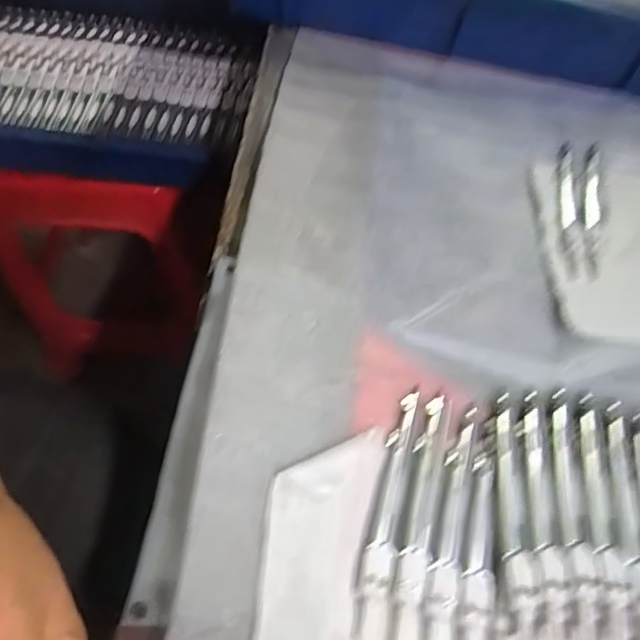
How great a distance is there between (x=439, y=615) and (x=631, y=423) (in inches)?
6.19

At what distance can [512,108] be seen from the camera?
42.6 cm

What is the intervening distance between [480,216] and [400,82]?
0.146 metres

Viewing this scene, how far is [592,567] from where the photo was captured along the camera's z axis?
0.244 metres

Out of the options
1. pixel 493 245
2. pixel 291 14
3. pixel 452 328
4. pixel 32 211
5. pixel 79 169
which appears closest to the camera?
pixel 452 328

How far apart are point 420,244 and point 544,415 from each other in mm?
136

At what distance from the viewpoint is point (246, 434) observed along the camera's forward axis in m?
0.254

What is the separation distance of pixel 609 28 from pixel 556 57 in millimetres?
43

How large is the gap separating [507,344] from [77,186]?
20.42 inches

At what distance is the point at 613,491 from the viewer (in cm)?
27.2

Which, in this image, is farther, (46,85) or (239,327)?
(46,85)

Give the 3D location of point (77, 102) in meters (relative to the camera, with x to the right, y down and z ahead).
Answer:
(-0.287, -0.258, 0.595)

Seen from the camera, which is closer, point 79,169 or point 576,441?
point 576,441

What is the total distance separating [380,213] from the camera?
356 mm

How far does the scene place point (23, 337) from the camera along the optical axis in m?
0.831

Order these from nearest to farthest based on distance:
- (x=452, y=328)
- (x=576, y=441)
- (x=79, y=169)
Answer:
(x=576, y=441) < (x=452, y=328) < (x=79, y=169)

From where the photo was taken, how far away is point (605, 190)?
1.249 ft

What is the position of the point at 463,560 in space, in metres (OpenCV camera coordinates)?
(0.072, 0.120, 0.251)

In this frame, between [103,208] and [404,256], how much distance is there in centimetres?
43.2

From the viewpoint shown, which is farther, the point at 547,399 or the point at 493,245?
the point at 493,245

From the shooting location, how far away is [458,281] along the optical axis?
0.337 m

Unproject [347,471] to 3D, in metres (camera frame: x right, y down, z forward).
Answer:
(0.014, 0.078, 0.260)

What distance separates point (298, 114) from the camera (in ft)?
1.316
